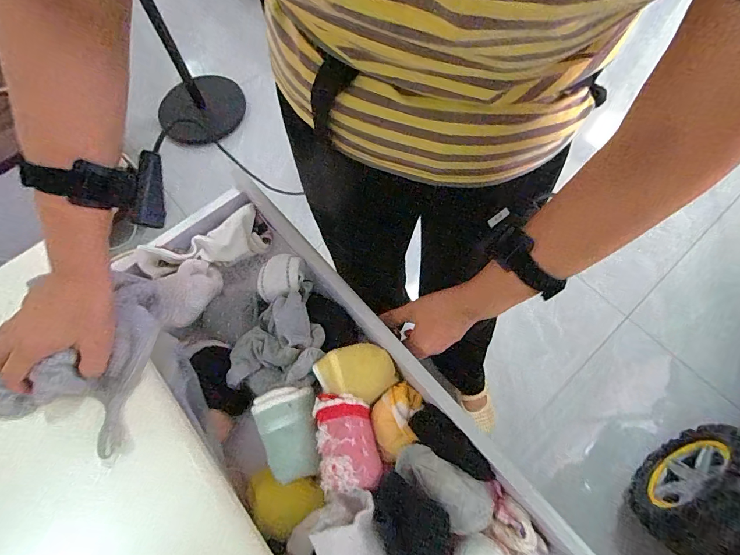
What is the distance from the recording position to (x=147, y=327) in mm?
378

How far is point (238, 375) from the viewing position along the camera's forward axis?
1.428 ft

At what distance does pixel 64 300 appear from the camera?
327 mm

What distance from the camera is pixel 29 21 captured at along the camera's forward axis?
25.3cm

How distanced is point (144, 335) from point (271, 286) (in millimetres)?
150

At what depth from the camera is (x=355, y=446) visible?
1.252 ft

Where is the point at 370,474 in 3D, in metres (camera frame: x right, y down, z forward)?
(0.000, 0.197, 0.379)

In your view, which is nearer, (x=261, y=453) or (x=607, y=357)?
(x=261, y=453)

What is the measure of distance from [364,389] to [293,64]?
13.00 inches

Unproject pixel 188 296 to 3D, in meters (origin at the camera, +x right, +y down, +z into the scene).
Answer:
(-0.217, 0.023, 0.447)

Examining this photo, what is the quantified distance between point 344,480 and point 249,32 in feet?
5.777

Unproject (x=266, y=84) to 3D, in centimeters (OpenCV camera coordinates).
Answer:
(-39.7, -73.5, 144.1)

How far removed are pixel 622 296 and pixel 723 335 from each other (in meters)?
0.322

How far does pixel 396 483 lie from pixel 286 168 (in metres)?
1.319

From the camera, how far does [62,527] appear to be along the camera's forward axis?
370 mm

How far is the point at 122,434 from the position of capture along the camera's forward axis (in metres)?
0.353

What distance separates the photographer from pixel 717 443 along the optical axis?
828 millimetres

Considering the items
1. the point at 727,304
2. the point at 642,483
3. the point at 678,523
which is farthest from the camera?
the point at 727,304

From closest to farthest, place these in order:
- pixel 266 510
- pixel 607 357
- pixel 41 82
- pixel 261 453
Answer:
1. pixel 41 82
2. pixel 266 510
3. pixel 261 453
4. pixel 607 357

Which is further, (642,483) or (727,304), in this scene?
(727,304)

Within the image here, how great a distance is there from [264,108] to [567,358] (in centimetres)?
134.9

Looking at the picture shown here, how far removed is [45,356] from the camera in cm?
33.2

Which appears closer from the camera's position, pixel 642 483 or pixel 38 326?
pixel 38 326
